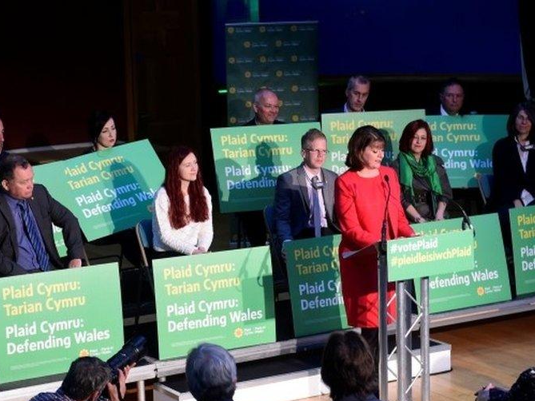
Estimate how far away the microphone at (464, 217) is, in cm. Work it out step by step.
Edges: (458, 202), (474, 236)
Physical size across the view ≈ 23.0 cm
Size in pixels = √((474 − 458)² + (236 − 202)²) = 38 px
Focal length ≈ 1220 px
Depth = focal length × physical size / size in pixels = 1220 × 23.0 / 38 = 738.4 cm
